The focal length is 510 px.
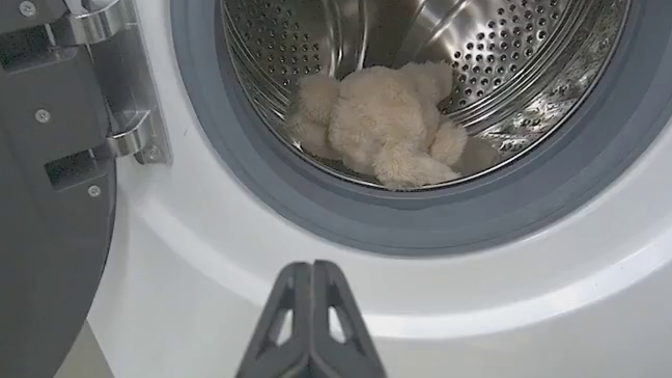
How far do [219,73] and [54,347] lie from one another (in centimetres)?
23.5

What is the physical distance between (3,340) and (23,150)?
13.4cm

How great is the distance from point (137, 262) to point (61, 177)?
4.85 inches

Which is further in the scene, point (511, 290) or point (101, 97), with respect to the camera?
point (511, 290)

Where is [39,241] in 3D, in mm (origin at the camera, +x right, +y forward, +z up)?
(-196, 329, -34)

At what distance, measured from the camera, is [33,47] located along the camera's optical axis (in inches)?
12.23

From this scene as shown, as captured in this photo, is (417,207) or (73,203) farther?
(417,207)

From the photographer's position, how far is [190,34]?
364mm

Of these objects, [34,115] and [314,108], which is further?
[314,108]

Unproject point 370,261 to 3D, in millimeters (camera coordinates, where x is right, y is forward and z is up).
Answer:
(30, 446, -63)

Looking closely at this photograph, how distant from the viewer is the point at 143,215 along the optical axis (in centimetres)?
41.7

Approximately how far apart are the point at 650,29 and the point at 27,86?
1.313ft

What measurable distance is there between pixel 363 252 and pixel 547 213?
0.15 m

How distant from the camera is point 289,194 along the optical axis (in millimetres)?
424

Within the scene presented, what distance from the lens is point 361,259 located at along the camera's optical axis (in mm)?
445

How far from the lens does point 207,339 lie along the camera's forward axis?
48.3cm

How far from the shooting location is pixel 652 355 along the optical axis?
0.46 meters

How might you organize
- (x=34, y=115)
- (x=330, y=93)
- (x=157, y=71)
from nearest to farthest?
1. (x=34, y=115)
2. (x=157, y=71)
3. (x=330, y=93)

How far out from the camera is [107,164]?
0.35 m

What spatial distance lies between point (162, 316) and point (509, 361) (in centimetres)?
33.9

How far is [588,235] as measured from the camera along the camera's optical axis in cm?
42.2

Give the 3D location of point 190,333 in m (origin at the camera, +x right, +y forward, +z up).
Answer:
(-0.143, 0.479, -0.140)

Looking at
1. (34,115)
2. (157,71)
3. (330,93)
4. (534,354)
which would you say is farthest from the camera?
(330,93)
